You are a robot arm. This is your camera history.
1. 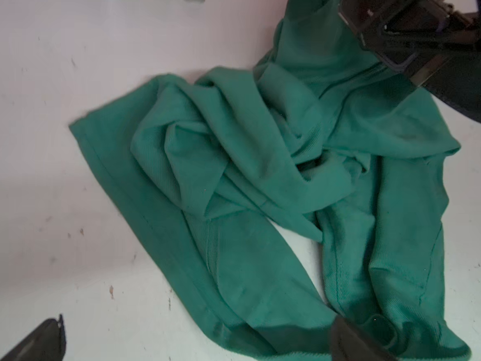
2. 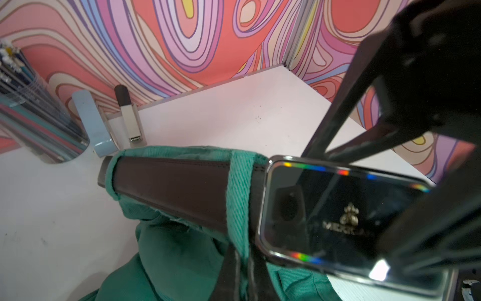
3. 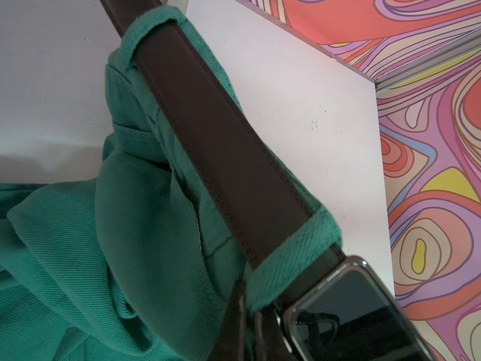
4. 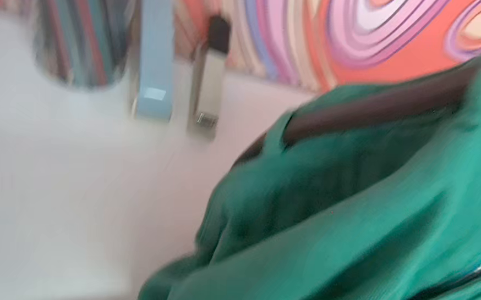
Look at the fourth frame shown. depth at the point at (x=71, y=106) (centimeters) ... 42.1
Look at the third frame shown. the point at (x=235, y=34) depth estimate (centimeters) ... 36.3
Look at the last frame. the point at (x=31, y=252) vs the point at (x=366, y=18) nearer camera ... point at (x=31, y=252)
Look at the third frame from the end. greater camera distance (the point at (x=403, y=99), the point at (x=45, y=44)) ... point at (x=45, y=44)
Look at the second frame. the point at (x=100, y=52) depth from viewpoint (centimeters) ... 36.1
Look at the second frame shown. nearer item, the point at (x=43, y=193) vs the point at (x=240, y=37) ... point at (x=43, y=193)
